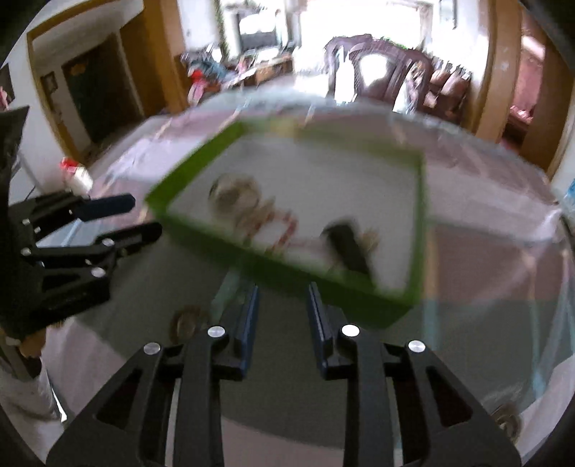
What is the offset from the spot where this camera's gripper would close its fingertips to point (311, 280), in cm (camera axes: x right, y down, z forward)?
(1.8, -0.4, 2.5)

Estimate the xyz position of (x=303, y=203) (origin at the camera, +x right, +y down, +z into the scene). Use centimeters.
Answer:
(2.5, -3.9, 28.0)

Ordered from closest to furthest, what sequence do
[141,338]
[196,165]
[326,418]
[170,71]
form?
1. [326,418]
2. [141,338]
3. [196,165]
4. [170,71]

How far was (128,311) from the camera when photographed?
0.203 meters

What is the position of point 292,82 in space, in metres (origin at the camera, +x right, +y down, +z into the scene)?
(0.146, -2.724, 3.270)

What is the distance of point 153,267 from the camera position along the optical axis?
0.785 ft

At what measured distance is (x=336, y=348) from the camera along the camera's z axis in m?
0.073

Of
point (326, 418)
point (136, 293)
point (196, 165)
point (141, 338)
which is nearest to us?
point (326, 418)

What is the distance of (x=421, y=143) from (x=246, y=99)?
0.508 meters

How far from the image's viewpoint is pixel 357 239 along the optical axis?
203 mm

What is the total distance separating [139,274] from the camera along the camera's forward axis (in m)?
0.233

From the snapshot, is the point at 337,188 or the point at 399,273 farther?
the point at 337,188

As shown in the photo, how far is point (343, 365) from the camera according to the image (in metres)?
0.064

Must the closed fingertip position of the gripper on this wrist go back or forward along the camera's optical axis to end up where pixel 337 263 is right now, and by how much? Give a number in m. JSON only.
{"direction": "forward", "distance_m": 0.092}

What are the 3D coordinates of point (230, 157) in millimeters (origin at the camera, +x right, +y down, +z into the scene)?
(-86, -122, 330)

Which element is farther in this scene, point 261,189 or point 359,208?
point 261,189

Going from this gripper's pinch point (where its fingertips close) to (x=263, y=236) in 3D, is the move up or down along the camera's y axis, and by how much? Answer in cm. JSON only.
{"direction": "up", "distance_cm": 3.5}

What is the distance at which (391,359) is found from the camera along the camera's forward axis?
0.208 feet

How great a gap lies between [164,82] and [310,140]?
346.3cm

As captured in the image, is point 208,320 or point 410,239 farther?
point 410,239

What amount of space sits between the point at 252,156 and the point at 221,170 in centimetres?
6.4

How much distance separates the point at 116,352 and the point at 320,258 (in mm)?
260

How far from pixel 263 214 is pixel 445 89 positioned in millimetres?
2602

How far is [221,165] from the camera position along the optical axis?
1.040 feet

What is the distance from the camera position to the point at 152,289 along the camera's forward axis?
0.727ft

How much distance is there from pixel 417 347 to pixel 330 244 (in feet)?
0.552

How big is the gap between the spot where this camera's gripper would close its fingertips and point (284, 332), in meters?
0.078
